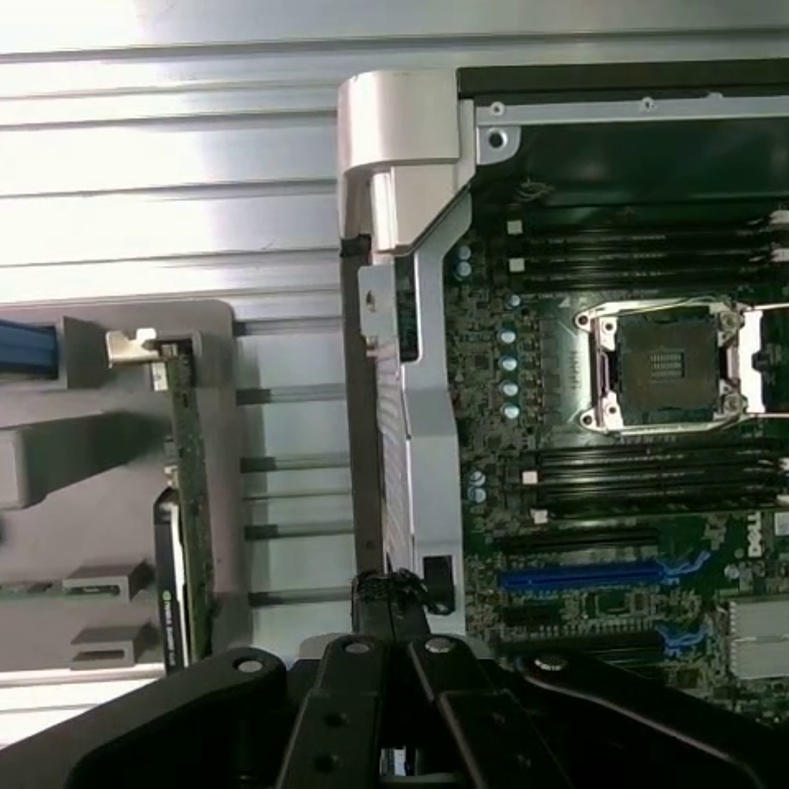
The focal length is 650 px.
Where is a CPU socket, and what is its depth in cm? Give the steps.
Pixel: (664, 362)
Edges: (593, 367), (737, 364)
Apparent size = √((737 − 593)² + (367 − 364)²) = 144 px
Real size ≈ 8.1 cm
Depth = focal length × real size / apparent size = 650 × 8.1 / 144 = 36.6 cm
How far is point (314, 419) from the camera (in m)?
0.378
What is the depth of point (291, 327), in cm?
37.6
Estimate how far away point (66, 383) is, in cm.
32.8
